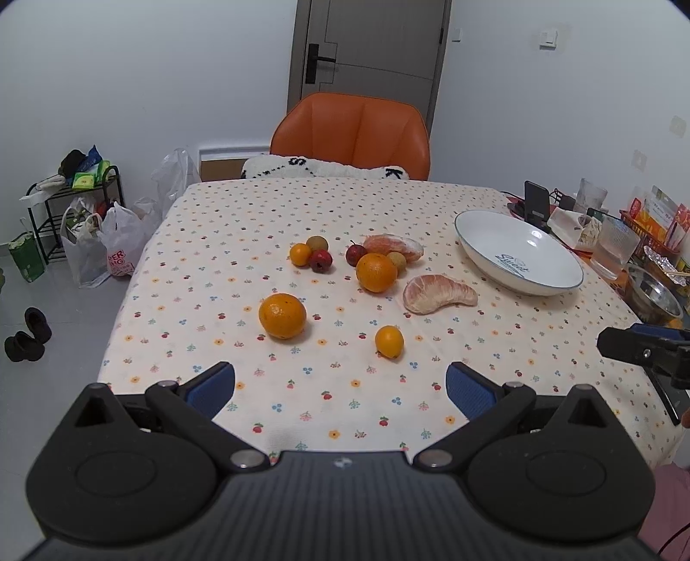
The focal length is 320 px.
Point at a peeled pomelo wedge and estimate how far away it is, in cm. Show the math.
Pixel: (438, 293)
Endpoints: (436, 274), (442, 308)
Size in the image = sqrt((442 - 436)^2 + (308 - 274)^2) = 35 px
Actual size ≈ 3.7 cm
Distance from the camera = focal length * actual size / size in the image = 320 * 3.7 / 35 = 33.8 cm
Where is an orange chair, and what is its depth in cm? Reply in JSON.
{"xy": [352, 132], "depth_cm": 90.3}
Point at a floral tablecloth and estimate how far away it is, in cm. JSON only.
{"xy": [302, 409], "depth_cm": 21.8}
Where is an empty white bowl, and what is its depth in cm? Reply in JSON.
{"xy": [518, 254], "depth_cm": 44.1}
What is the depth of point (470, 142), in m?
1.444
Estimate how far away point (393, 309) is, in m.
0.317
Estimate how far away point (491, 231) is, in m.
0.464
